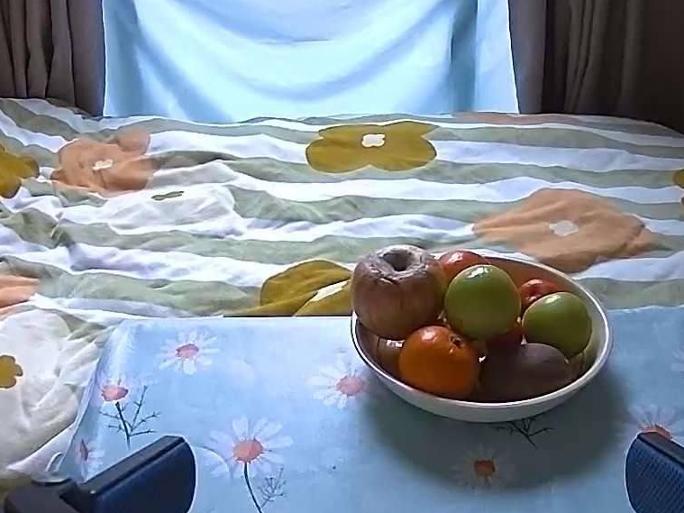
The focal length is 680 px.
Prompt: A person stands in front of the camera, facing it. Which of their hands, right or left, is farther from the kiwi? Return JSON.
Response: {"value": "right"}

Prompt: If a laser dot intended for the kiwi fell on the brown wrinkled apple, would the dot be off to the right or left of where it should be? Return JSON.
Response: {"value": "left"}

